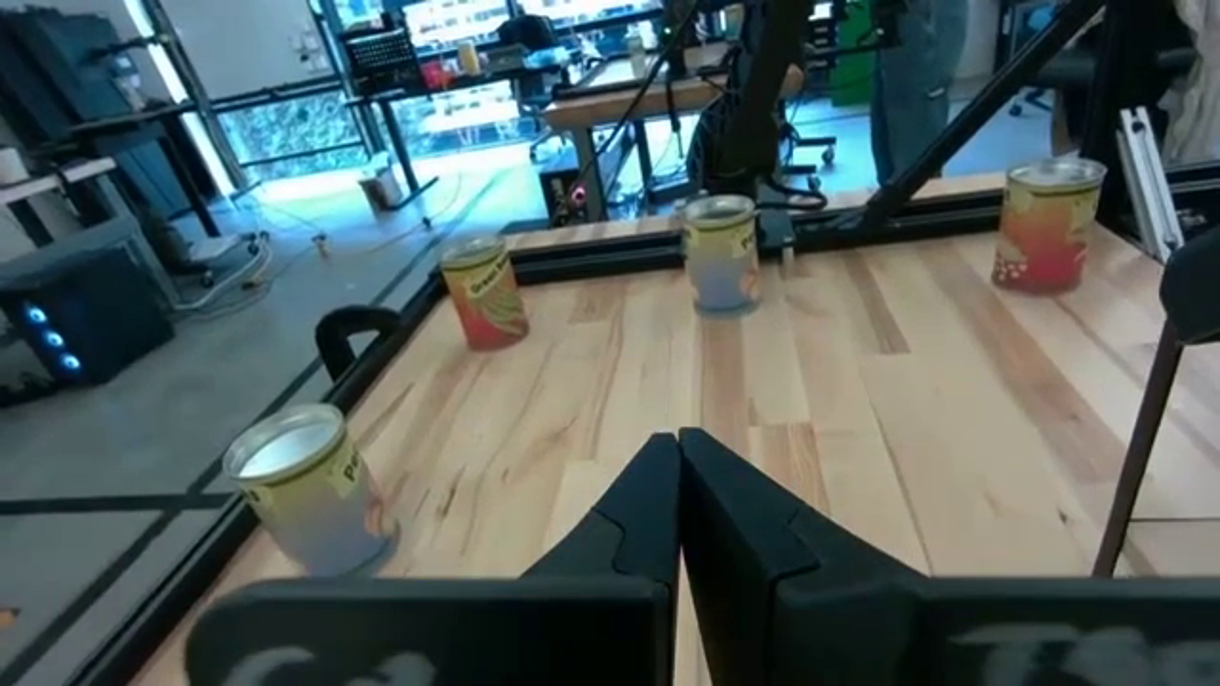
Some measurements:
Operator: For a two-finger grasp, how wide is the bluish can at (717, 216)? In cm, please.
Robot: 6 cm
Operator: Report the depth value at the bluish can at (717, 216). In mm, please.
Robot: 556 mm
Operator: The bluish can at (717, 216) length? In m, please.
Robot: 0.11 m
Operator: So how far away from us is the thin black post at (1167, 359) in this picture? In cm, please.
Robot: 23 cm
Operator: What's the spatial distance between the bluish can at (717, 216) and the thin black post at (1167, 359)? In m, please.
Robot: 0.37 m
